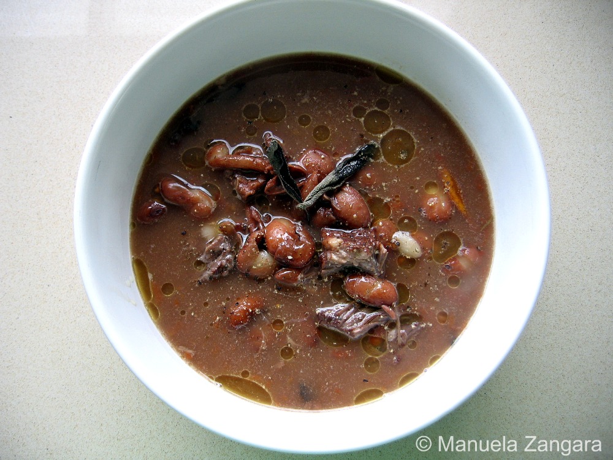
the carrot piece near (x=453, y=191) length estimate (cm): 1.8
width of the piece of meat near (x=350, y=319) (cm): 1.2
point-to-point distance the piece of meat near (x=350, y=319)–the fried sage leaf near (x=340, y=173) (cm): 5.1
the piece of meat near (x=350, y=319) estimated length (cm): 2.6
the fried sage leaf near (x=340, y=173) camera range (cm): 24.0
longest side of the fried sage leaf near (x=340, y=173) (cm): 3.5
